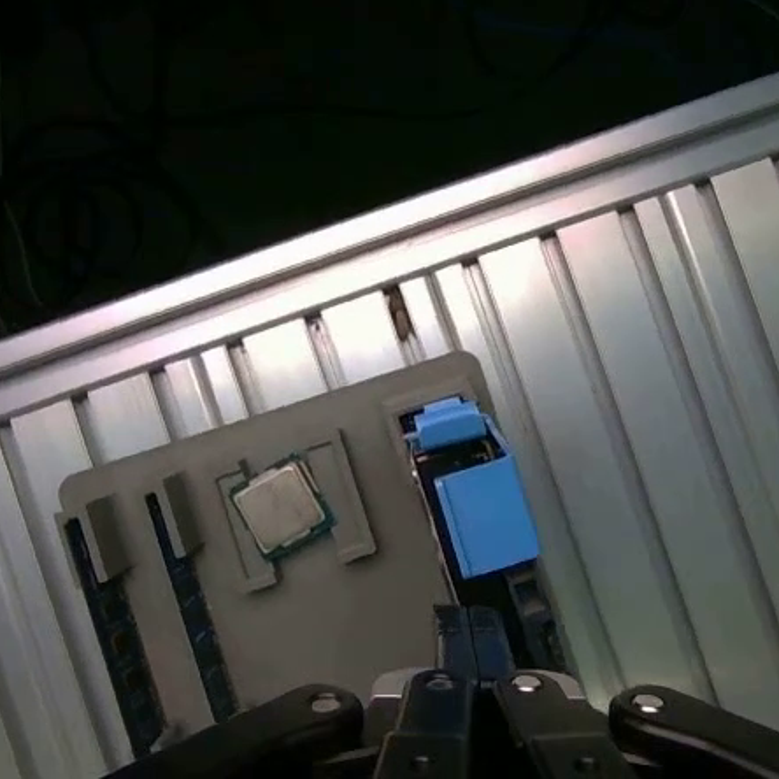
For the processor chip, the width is three centimetres.
